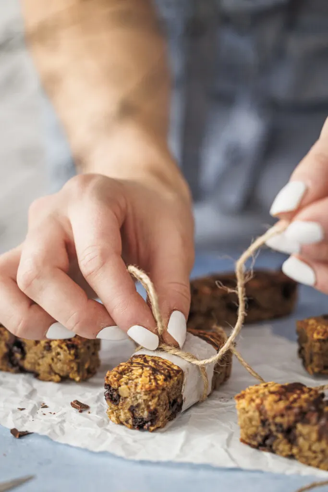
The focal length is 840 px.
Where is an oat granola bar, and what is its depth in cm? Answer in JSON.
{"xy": [155, 387], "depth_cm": 42.7}
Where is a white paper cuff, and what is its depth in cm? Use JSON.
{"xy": [189, 368], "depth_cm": 44.7}
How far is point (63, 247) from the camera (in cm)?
47.5
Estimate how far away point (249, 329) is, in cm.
57.6
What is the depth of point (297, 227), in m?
0.406
